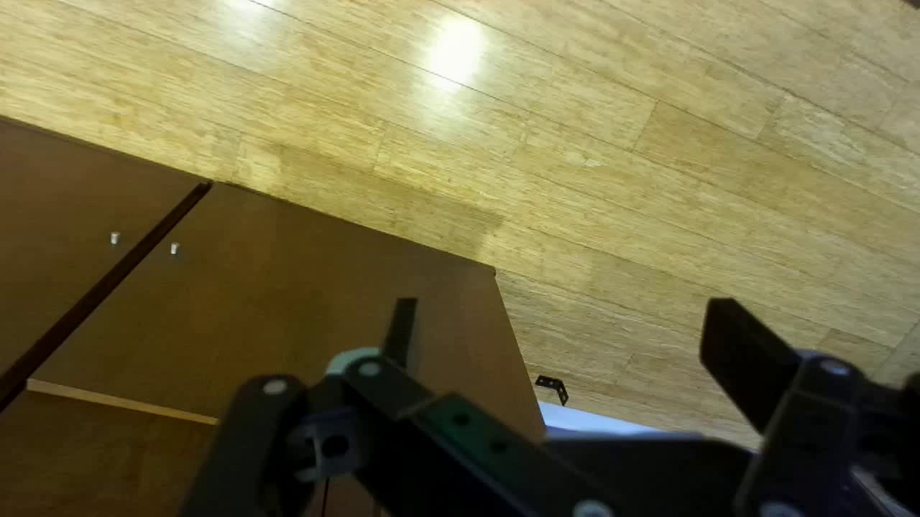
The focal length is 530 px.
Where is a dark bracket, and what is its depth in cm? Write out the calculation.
Pixel: (559, 386)
Edge pixels: (539, 375), (568, 397)
Size in pixels = sqrt((568 - 539)^2 + (397 - 375)^2) = 36 px
Actual size ≈ 12.4 cm
Distance = focal length * actual size / size in pixels = 530 * 12.4 / 36 = 182.6 cm
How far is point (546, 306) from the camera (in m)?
1.57
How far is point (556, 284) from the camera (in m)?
1.54
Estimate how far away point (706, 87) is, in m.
1.31
